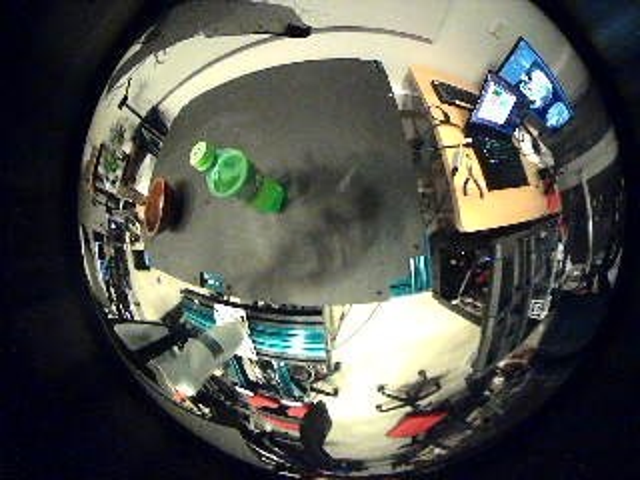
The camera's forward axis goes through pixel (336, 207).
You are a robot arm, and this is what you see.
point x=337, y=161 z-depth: 14.8 inches.
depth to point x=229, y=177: 6.7 inches.
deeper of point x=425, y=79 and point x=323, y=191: Point x=425, y=79.
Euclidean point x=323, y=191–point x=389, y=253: 8.1 inches.
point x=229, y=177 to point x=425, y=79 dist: 32.1 inches.
